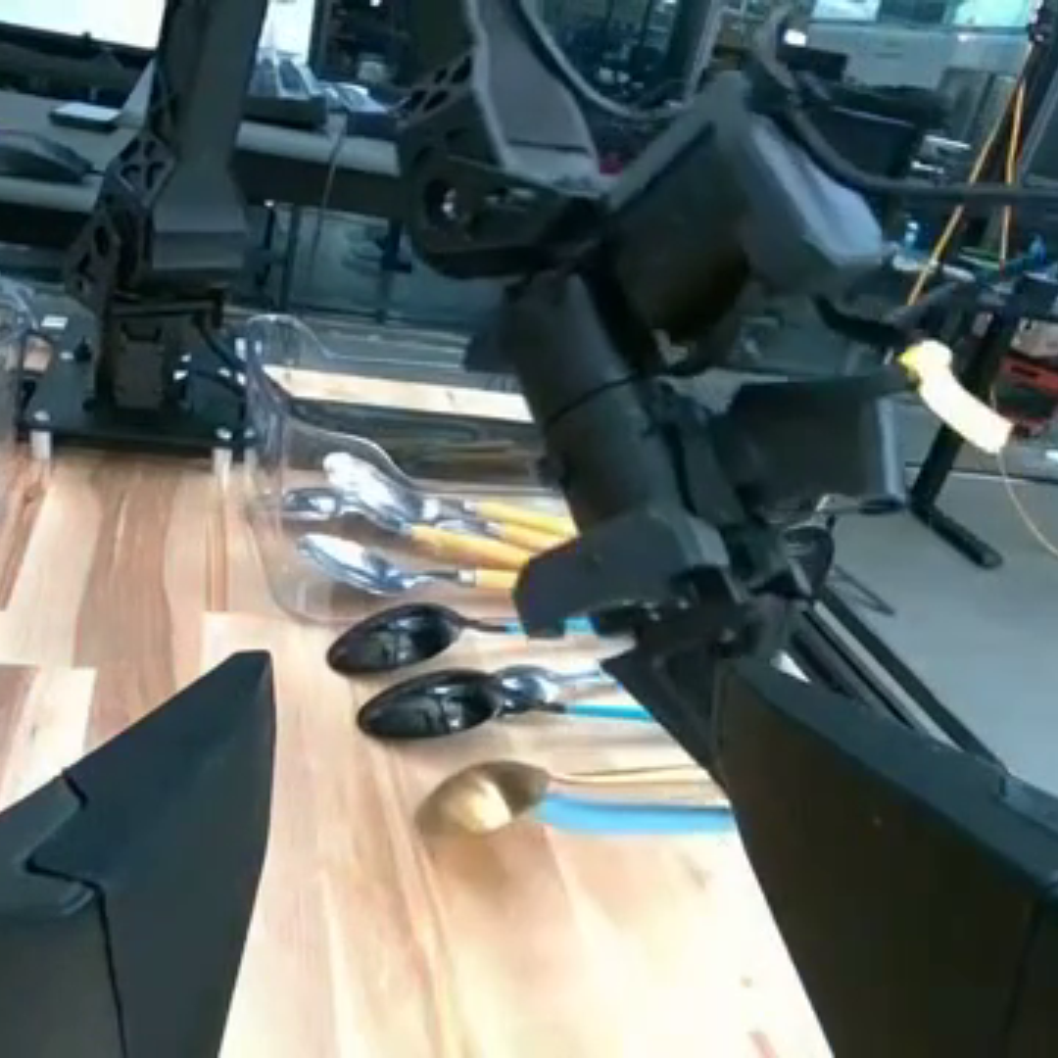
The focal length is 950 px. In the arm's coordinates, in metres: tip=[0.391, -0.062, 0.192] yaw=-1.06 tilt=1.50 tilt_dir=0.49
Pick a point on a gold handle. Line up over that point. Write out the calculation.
Gold handle: pixel (454, 545)
Going straight down, the gripper lands: below the picture
Offset right in the picture ≈ 0.037 m
Offset up in the picture ≈ 0.389 m
Picture right, in the arm's axes = (cos(yaw), sin(yaw)) = (cos(-1.06), sin(-1.06)) = (0.489, -0.872)
Picture up, in the arm's axes = (-sin(yaw), cos(yaw)) = (0.872, 0.489)
Move = offset right · picture right + offset up · picture up = 0.037 · (0.489, -0.872) + 0.389 · (0.872, 0.489) = (0.357, 0.158) m
Target = tip + move = (0.391, -0.062) + (0.357, 0.158) = (0.748, 0.096) m
Distance to move = √(0.357² + 0.158²) = 0.390 m
Lined up before moving (within 0.02 m)? 0.390 ≥ 0.02, so no
